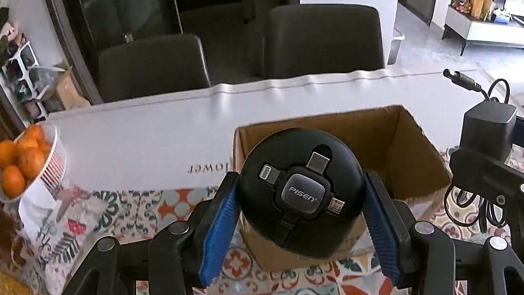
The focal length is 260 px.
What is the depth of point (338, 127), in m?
0.358
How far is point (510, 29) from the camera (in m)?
2.079
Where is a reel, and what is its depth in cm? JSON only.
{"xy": [301, 197], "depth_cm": 9.9}
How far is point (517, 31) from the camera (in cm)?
210.0
